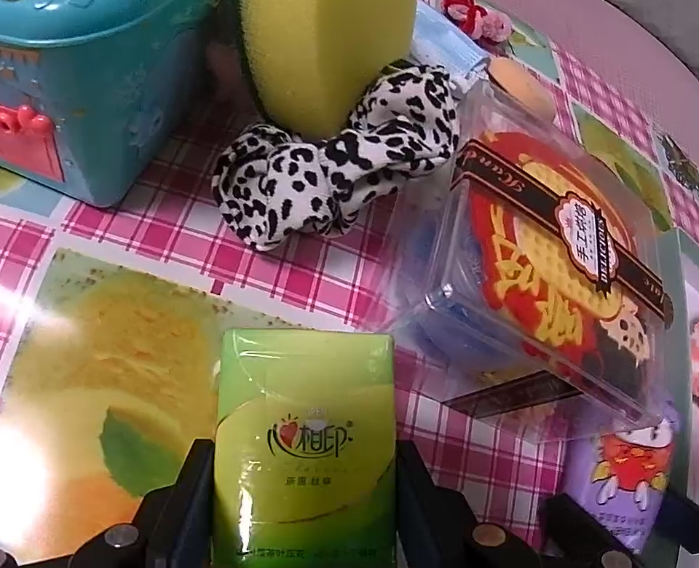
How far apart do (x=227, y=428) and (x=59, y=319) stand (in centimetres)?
6.9

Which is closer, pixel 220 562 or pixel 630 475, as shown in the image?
pixel 220 562

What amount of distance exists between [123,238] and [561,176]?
150 mm

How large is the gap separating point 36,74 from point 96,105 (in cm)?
2.0

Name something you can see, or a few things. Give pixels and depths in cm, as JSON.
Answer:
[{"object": "yellow sponge", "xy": [324, 20], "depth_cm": 11.1}, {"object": "leopard-print scrunchie", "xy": [338, 165], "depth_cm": 12.2}, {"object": "green tissue pack", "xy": [306, 456], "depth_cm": 10.1}, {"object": "teal toy chest", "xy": [69, 56], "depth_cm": 7.6}]

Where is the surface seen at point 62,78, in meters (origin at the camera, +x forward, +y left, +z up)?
(0.081, 0.065, 0.051)

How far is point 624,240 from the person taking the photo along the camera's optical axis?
0.463ft

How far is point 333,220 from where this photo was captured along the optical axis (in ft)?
0.453

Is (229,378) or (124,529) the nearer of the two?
(124,529)

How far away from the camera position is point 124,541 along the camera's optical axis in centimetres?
6.5

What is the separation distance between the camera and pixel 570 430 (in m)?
0.141

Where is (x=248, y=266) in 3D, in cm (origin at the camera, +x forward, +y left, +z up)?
(15.1, 3.4, 0.6)

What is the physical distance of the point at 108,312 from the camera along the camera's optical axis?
127 millimetres

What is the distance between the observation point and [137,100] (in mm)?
109

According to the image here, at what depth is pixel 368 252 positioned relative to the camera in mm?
171

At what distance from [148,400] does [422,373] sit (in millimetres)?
87

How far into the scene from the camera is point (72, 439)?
0.356 ft
